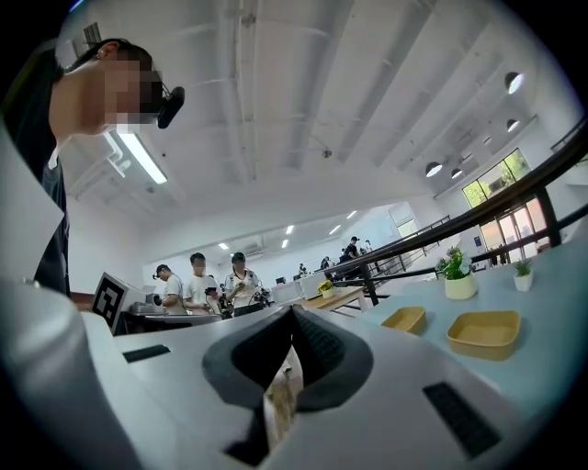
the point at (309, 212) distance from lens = 2.97 metres
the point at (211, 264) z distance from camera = 4.64 metres
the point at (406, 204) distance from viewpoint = 4.27 metres
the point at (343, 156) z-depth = 3.35 metres
